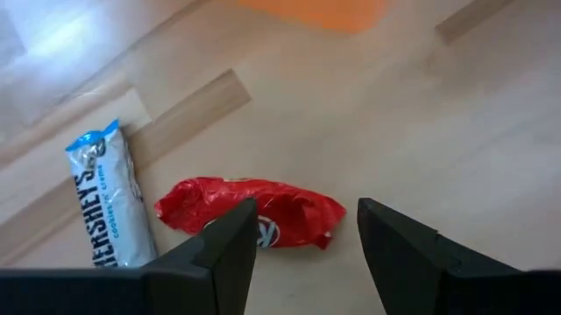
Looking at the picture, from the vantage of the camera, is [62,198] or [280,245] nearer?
[280,245]

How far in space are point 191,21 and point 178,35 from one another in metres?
0.01

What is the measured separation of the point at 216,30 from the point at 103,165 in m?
0.09

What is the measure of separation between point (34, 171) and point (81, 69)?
6.4cm

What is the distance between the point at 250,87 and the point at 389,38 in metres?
0.08

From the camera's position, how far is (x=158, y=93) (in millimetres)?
157

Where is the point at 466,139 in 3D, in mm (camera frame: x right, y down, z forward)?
(86, -10, 132)

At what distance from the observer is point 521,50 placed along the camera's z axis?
0.14m

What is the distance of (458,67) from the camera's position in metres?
0.14

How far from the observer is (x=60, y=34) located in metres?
0.17

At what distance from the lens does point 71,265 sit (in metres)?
0.15

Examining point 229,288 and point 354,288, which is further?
point 354,288

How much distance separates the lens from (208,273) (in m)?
0.06

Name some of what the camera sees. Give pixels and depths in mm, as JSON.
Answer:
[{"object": "blue-and-white bar", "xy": [106, 206], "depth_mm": 138}, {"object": "red candy", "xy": [294, 212], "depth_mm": 128}]

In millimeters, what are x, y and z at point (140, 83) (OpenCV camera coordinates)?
(-80, -43, 160)

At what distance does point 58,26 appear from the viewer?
0.17 meters

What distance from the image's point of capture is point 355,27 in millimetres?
147

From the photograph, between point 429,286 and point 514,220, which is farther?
point 514,220
